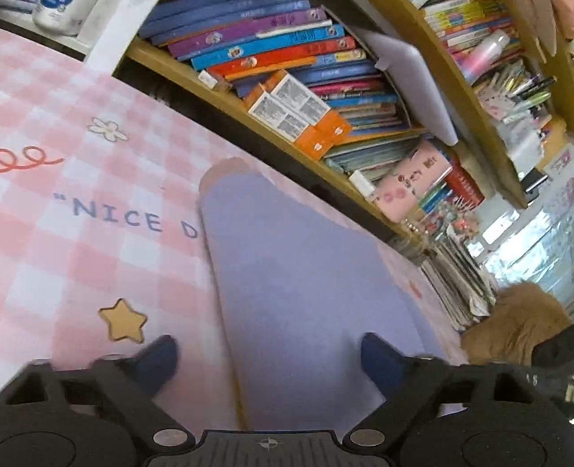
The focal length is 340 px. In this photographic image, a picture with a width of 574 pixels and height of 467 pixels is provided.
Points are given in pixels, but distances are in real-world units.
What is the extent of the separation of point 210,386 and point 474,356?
589 mm

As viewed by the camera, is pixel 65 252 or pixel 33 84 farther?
pixel 33 84

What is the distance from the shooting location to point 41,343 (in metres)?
0.107

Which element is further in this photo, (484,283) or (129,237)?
(484,283)

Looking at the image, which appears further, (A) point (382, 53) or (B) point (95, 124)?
(A) point (382, 53)

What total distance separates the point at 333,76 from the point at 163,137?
1.047ft

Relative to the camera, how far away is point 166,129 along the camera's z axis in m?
0.334

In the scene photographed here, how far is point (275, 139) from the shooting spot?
0.480 m

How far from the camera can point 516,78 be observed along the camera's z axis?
1.726 ft

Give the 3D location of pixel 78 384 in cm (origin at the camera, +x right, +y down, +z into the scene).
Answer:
(-5.6, 4.0, 7.0)

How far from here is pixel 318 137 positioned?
1.675ft

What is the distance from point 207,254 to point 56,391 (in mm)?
172

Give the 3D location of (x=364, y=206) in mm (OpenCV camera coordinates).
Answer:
(143, -50, 609)

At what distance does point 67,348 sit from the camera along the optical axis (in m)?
0.115

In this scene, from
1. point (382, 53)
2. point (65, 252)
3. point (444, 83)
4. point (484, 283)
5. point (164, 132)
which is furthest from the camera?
point (484, 283)

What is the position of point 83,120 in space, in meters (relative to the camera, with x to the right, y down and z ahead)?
(-0.173, -0.101, 0.240)

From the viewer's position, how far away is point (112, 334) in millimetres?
137

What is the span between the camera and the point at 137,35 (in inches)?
15.20

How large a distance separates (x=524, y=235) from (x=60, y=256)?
180.4 cm

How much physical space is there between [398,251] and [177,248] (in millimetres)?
580

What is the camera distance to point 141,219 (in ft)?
0.689

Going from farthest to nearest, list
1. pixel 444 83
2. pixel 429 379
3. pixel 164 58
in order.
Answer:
pixel 444 83
pixel 164 58
pixel 429 379
